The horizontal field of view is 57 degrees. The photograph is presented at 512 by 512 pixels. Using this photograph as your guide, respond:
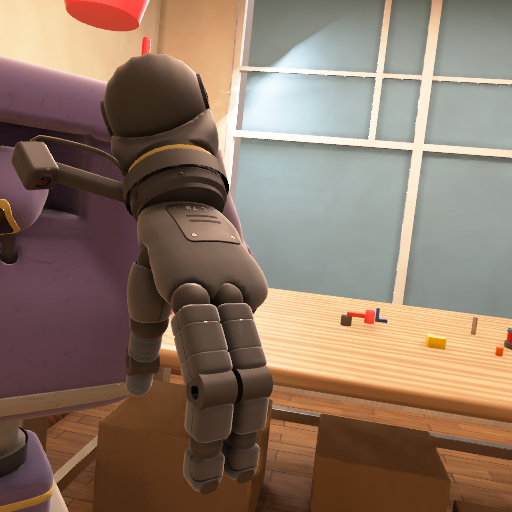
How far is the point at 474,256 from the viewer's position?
2.75 m

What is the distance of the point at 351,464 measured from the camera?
1603mm

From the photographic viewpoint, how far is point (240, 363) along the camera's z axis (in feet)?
0.68

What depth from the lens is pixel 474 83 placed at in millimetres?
2687

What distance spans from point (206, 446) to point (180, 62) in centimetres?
23.9

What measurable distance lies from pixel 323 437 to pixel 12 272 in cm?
149.0

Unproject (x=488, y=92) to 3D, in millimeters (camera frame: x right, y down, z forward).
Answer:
(1335, -939, 2678)

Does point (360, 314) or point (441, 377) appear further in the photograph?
point (360, 314)

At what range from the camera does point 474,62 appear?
2.68 metres

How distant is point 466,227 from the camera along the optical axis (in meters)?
2.75

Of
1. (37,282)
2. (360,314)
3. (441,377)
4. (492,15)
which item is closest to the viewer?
(37,282)

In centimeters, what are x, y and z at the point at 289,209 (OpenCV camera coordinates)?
(21.0, -29.1, 291.8)

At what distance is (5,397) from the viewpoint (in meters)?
0.56

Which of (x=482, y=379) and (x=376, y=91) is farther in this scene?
(x=376, y=91)

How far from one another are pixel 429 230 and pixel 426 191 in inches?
9.16

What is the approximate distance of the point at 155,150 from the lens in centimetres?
27.5

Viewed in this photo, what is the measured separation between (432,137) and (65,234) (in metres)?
2.59

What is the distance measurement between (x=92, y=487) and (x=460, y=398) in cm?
146.8

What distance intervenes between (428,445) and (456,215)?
1461mm

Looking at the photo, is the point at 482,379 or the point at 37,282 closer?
the point at 37,282

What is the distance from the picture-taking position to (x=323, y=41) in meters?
2.81

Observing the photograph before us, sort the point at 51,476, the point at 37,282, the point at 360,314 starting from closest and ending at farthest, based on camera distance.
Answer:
1. the point at 37,282
2. the point at 51,476
3. the point at 360,314

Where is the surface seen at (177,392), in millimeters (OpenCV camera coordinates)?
(-324, 563, 1925)
